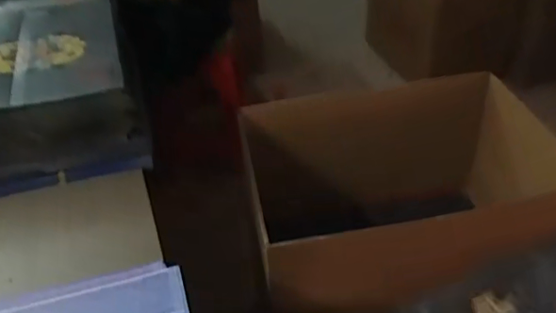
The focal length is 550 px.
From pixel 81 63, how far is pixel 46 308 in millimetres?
475

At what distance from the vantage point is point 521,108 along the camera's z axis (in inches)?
59.48

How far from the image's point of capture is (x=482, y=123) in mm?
1508

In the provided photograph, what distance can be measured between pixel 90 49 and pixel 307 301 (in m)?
0.60

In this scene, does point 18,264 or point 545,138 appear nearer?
point 18,264

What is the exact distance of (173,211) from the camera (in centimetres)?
203.0

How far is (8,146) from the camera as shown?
0.91 meters

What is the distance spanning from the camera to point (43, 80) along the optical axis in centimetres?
97.8

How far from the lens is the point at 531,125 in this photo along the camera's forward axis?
1.55 meters

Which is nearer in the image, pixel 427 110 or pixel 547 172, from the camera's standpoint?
pixel 427 110

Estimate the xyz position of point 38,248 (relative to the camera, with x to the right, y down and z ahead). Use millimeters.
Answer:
(-385, 147, 892)

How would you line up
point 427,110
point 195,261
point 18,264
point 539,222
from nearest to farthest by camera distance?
point 18,264 < point 539,222 < point 427,110 < point 195,261

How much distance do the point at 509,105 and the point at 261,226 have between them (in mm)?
868

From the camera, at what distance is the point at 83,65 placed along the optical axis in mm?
1000

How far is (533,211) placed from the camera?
3.196 ft

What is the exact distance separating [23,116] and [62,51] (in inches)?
6.88

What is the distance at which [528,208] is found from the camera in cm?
96.9

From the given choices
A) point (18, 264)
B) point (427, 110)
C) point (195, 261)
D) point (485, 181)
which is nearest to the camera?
point (18, 264)

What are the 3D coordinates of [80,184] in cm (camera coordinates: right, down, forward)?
(-33.8, 4.7, 94.7)

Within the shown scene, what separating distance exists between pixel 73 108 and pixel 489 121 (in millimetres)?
1101

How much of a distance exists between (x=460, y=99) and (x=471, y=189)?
1.004 feet

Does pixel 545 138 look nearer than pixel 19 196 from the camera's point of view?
No

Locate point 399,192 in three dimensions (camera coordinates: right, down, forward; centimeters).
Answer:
(34.8, 10.4, 157.5)
